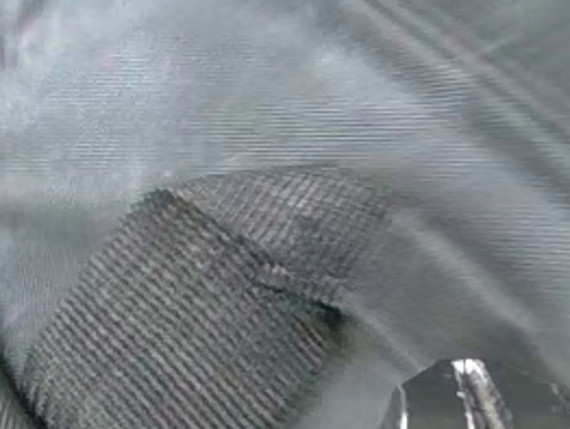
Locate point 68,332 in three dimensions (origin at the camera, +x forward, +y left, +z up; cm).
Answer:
(12.5, 3.1, -1.7)

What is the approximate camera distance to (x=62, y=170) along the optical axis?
0.15 m

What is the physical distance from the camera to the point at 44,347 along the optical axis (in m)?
0.13

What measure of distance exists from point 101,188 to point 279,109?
0.03 meters

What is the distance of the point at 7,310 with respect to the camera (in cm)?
14.0

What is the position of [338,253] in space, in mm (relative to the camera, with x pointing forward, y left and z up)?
(110, -7, -5)

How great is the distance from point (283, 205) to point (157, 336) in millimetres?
24

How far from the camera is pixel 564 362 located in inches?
3.63

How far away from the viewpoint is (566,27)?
0.11 metres

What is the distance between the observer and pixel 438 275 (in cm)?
10.4

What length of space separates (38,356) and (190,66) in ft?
0.17

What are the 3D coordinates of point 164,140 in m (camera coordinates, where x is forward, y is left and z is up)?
(0.137, 0.018, 0.011)

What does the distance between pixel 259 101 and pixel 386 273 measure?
0.04 meters

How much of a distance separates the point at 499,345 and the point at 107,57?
0.09m

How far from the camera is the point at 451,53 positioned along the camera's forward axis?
11.5cm

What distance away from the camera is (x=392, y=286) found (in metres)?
0.11

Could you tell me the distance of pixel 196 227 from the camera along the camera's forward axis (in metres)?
0.12
